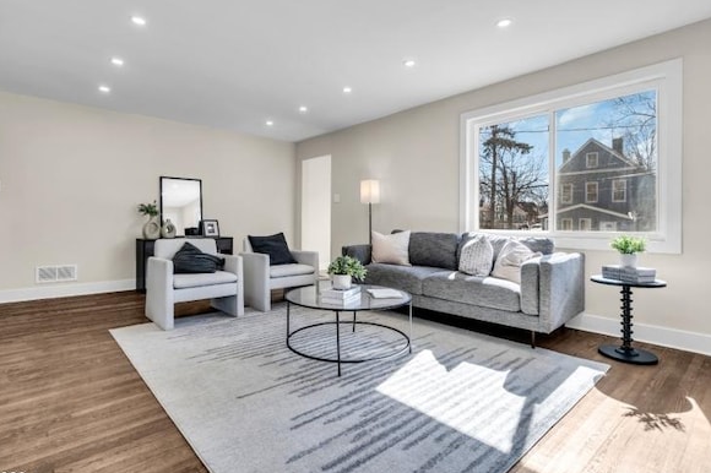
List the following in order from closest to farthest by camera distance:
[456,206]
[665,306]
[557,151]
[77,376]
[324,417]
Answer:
[324,417], [77,376], [665,306], [557,151], [456,206]

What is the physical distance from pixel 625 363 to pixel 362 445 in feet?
7.00

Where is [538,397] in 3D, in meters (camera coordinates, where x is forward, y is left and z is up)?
(2.15, -1.04, -0.91)

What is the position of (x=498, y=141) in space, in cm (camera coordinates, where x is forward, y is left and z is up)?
(423, -163, 109)

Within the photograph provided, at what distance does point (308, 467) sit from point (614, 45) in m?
3.91

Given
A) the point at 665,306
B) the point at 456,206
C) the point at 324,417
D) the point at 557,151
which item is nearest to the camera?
the point at 324,417

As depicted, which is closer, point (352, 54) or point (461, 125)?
point (352, 54)

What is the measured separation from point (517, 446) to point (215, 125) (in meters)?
5.70

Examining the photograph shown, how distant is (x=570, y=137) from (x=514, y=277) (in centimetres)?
155

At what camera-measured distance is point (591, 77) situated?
336cm

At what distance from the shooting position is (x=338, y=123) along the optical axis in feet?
18.4

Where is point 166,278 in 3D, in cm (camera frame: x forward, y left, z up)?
(330, 169, -37)

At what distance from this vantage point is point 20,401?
2067mm

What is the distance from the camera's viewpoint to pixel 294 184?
697cm

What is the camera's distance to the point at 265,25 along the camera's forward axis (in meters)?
2.80

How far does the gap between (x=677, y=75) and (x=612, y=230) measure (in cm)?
132

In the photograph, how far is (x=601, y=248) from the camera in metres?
3.35

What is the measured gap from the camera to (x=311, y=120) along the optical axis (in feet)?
17.9

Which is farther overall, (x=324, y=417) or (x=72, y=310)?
(x=72, y=310)

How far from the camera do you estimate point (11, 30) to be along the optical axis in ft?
9.37

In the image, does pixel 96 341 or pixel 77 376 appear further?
pixel 96 341

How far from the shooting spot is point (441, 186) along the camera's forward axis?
4560 mm

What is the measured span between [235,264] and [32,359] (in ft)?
5.56
